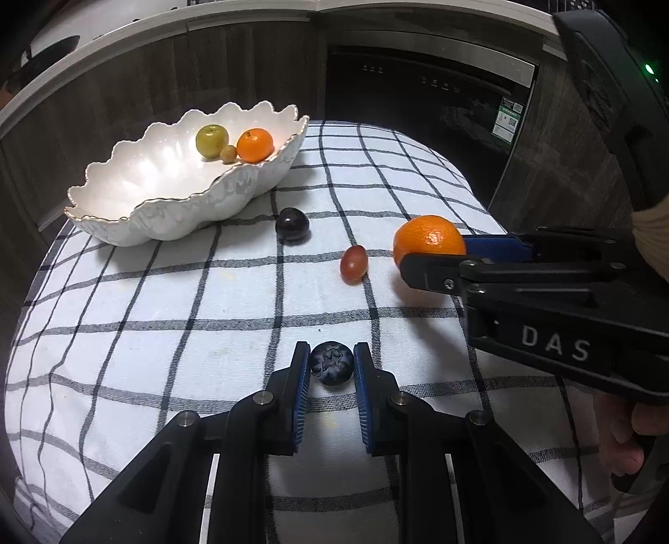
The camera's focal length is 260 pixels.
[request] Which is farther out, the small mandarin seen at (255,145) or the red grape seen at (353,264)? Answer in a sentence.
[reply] In terms of distance to the camera, between the small mandarin seen at (255,145) and the red grape seen at (353,264) the larger belongs to the small mandarin.
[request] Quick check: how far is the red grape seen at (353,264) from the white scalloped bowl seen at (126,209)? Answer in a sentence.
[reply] The real-world distance between the red grape seen at (353,264) and the white scalloped bowl seen at (126,209) is approximately 272 mm.
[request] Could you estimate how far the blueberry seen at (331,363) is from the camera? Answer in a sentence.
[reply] In camera coordinates, the blueberry seen at (331,363) has a depth of 112 mm.
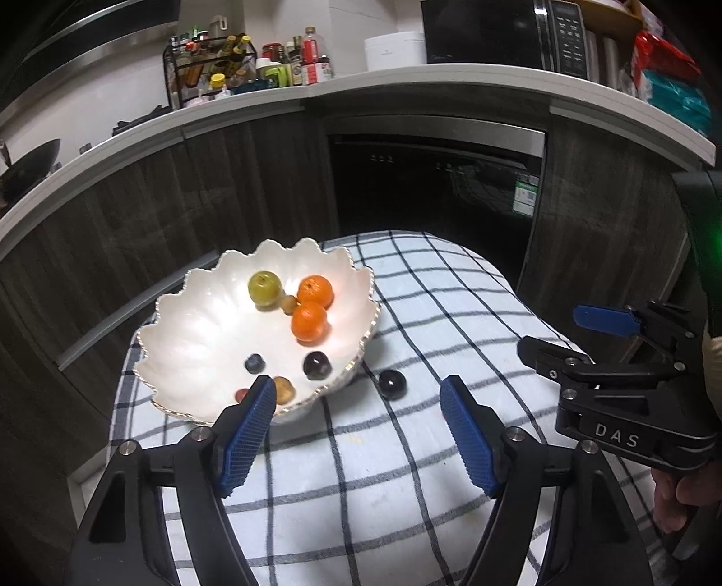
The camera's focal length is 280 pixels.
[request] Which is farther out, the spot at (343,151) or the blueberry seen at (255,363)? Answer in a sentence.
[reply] In terms of distance to the camera, between the spot at (343,151) and the blueberry seen at (255,363) the larger belongs to the spot at (343,151).
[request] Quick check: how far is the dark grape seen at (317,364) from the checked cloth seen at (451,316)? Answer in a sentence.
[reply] The real-world distance between the dark grape seen at (317,364) and the checked cloth seen at (451,316) is approximately 175 mm.
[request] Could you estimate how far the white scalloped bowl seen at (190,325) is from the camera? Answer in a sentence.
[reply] In camera coordinates, the white scalloped bowl seen at (190,325) has a depth of 321 mm.
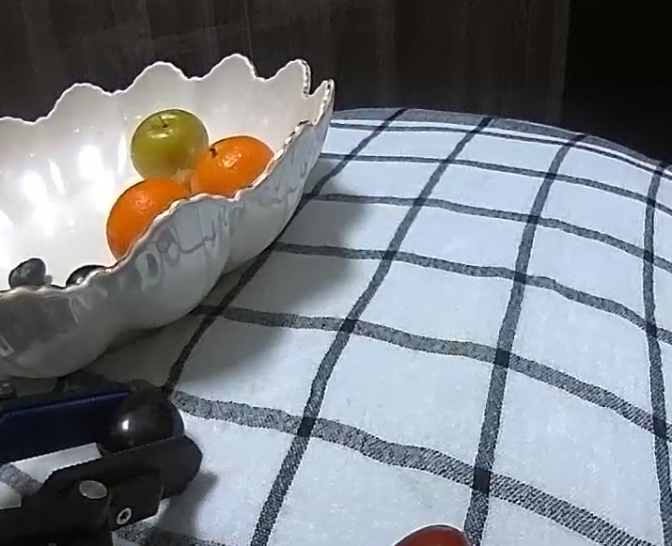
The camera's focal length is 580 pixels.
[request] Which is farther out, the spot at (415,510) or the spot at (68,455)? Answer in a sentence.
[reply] In terms of distance to the camera, between the spot at (415,510) and the spot at (68,455) the larger belongs to the spot at (68,455).
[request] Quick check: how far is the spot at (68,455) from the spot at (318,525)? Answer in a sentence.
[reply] The real-world distance between the spot at (68,455) and the spot at (318,525) is approximately 99 mm.
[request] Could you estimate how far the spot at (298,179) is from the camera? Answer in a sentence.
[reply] In camera coordinates, the spot at (298,179) has a depth of 231 mm.
